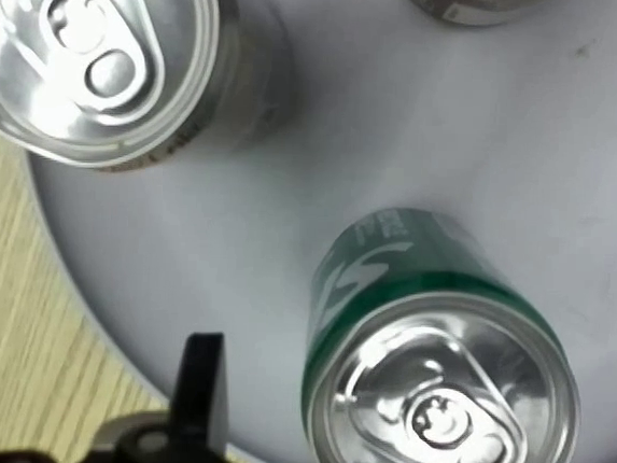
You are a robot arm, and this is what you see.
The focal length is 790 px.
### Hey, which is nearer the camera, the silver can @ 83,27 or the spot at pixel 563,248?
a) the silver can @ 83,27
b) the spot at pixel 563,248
a)

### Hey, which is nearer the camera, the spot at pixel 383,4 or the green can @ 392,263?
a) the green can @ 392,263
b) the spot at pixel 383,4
a)

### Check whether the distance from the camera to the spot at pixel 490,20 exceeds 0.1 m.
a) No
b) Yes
b)

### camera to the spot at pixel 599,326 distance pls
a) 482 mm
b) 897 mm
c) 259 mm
c)

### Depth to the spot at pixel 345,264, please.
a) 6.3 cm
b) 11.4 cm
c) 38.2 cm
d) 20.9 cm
d)

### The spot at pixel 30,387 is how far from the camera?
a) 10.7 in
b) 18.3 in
a)

